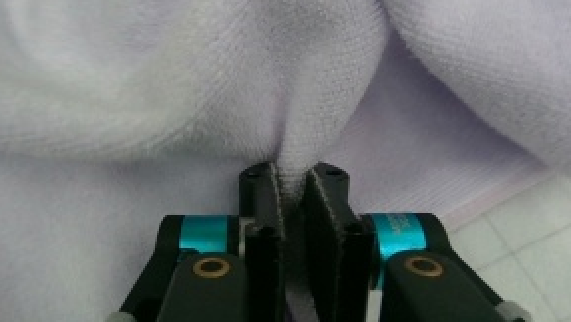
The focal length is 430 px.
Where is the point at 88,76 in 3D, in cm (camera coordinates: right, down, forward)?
(-6.5, -2.8, 13.9)

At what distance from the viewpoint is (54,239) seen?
0.396 ft

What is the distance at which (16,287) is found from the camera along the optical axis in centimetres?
11.2

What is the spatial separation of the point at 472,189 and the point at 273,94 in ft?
0.200

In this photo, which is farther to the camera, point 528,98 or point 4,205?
point 4,205

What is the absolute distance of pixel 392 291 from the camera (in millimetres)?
70

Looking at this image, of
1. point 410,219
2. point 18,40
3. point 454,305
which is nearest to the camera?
point 454,305

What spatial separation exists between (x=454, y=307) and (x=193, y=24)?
8.4 centimetres

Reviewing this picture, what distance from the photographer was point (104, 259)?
0.119 m

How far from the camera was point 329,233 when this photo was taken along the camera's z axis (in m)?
0.085

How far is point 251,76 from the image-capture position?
11.1cm

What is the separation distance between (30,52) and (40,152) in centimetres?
5.5

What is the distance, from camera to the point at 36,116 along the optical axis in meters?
0.108

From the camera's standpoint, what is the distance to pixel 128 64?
14.2cm

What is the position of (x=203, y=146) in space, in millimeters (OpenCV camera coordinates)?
(-23, -4, 119)

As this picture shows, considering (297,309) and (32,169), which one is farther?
(32,169)

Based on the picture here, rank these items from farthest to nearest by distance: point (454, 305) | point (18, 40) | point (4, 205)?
point (18, 40) > point (4, 205) > point (454, 305)

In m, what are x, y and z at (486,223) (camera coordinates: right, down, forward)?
(0.057, 0.018, 0.128)

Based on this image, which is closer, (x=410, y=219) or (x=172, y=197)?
(x=410, y=219)

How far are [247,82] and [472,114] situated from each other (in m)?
0.064

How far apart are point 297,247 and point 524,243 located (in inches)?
2.58

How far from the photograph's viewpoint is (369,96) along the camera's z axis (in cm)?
13.9

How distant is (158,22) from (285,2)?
0.209 ft
